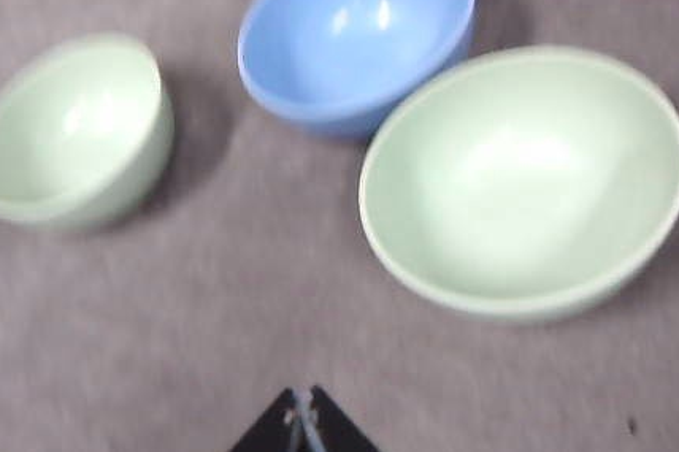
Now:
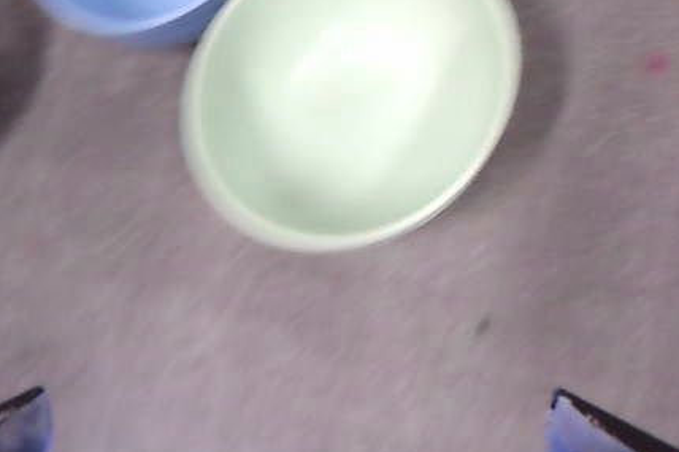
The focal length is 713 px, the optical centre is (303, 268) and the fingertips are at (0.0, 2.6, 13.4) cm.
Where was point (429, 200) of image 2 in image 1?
[589, 278]
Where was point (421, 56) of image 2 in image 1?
[586, 166]
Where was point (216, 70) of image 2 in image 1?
[387, 154]
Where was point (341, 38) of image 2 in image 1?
[509, 144]
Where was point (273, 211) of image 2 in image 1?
[426, 274]
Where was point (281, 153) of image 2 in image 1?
[440, 233]
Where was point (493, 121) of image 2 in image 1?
[663, 219]
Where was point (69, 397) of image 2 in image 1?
[201, 426]
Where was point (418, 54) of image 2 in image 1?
[583, 164]
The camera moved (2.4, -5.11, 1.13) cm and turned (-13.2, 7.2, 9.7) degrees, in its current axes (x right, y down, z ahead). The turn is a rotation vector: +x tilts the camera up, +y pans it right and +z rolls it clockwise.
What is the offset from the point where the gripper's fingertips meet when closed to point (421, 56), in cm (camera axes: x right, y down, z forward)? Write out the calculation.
Same point in image 1: (586, 166)
Lens distortion: small
Without the rotation = (586, 166) rotated by (13.2, -7.2, -9.7) degrees = (467, -43)
Shift in y = -43 - 56 = -99 px
Pixels from centre = -43 - 268 = -311 px
Depth = (focal length * move down - pixels from centre * move ahead) / shift = (713 * (-5.11) - (-311) * 1.13) / (-99) = (-3643.43 - (-351.43)) / (-99) = -3292 / (-99) = 33.3 cm
Right of the camera = (x - centre x) * depth / focal length = (421 - 303) * 33.3 / 713 = 5.5 cm
Down from the camera = (y - centre y) * depth / focal length = (56 - 268) * 33.3 / 713 = -9.9 cm
From the fingertips = (right, down, depth) - fingertips = (5.5, -9.9, 33.3) - (0.0, 2.6, 13.4) = (5.5, -12.5, 19.9) cm
Is that point where the fingertips would close? no
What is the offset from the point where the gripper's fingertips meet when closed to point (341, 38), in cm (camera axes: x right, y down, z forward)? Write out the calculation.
Same point in image 1: (509, 144)
Lens distortion: small
Without the rotation = (509, 144) rotated by (13.2, -7.2, -9.7) degrees = (387, -57)
Shift in y = -57 - 38 = -95 px
Pixels from centre = -57 - 268 = -325 px
Depth = (focal length * move down - pixels from centre * move ahead) / shift = (713 * (-5.11) - (-325) * 1.13) / (-95) = (-3643.43 - (-367.25)) / (-95) = -3276.18 / (-95) = 34.5 cm
Right of the camera = (x - centre x) * depth / focal length = (341 - 303) * 34.5 / 713 = 1.8 cm
Down from the camera = (y - centre y) * depth / focal length = (38 - 268) * 34.5 / 713 = -11.1 cm
From the fingertips = (right, down, depth) - fingertips = (1.8, -11.1, 34.5) - (0.0, 2.6, 13.4) = (1.8, -13.7, 21.1) cm
Is that point where the fingertips would close? no
